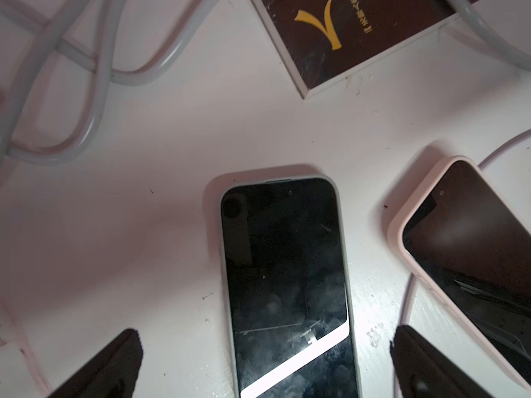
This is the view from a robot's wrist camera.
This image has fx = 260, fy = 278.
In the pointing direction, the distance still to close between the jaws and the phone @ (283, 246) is 6.1 cm.
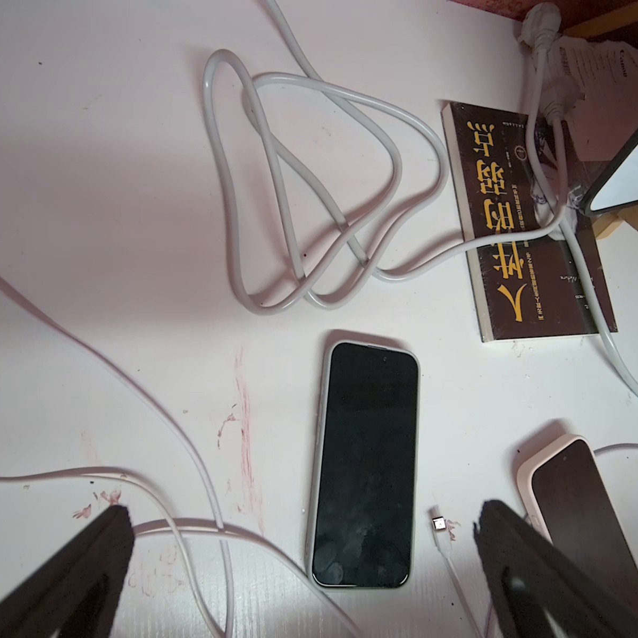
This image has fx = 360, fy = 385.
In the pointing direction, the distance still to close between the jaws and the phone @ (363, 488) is 10.3 cm.
